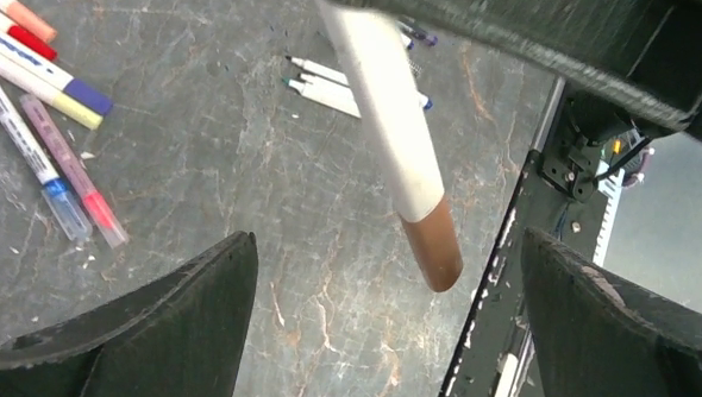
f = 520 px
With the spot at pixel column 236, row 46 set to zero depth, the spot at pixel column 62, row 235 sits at -7.6 centimeters.
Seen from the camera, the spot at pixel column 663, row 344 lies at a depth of 6.8 centimeters.
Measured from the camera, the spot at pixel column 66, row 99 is 36.8 centimeters away.
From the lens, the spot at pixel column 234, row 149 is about 41.6 centimeters away.
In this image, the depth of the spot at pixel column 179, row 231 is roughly 38.7 centimeters.
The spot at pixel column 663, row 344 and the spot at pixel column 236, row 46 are 41.9 centimeters apart.
